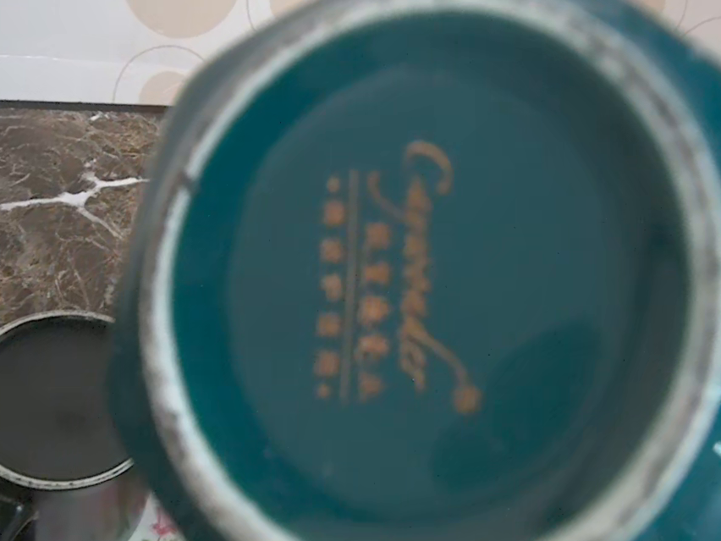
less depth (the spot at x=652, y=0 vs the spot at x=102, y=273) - the spot at x=102, y=273
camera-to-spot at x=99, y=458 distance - 0.220 m
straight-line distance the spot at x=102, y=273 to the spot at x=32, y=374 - 0.174 m
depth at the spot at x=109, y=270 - 0.401 m
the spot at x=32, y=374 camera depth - 0.232 m
